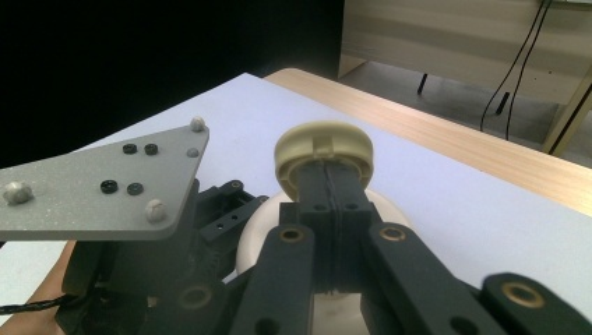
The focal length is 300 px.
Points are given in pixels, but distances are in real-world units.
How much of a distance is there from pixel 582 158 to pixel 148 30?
166.5 centimetres

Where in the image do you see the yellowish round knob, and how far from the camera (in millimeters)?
[324, 148], 103 millimeters

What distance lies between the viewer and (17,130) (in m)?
0.559

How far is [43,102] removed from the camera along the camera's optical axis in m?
0.573

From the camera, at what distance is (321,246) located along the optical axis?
7.8 cm

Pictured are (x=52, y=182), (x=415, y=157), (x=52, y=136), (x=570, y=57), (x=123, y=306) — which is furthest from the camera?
(x=570, y=57)

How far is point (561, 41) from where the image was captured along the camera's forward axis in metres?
1.016

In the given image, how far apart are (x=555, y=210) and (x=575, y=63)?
1124 millimetres

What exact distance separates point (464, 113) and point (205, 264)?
1.655 m

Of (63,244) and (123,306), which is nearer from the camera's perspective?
(123,306)

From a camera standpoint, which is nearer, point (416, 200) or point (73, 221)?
point (73, 221)

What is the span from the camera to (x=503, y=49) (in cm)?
112.5

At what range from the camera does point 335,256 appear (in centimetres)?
7.9

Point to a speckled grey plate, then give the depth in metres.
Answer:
(98,184), 0.089 metres

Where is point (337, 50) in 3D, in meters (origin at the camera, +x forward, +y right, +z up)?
(1.253, 0.176, 0.486)

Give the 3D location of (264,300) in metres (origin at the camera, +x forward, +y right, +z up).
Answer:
(0.052, -0.005, -0.023)

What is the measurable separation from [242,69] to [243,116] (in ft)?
1.754

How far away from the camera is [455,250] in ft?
0.800

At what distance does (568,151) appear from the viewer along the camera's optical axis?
1299 mm
